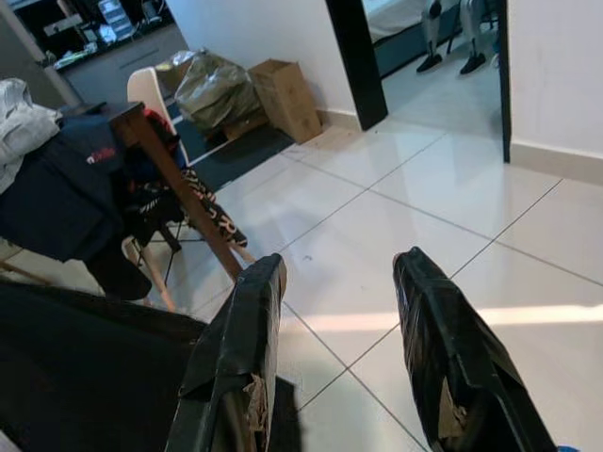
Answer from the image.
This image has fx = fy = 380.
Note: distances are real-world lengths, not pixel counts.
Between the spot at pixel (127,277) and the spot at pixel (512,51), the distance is 1.23 m.
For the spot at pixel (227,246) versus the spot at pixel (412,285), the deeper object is the spot at pixel (227,246).
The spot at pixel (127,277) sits 1.01 m from the camera.
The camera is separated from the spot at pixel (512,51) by 1.08 m.
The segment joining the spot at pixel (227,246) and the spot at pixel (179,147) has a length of 0.31 m.
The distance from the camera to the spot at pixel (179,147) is 1.06 m.
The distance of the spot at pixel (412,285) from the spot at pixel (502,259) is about 1.07 m.
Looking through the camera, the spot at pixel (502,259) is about 1.02 m away.
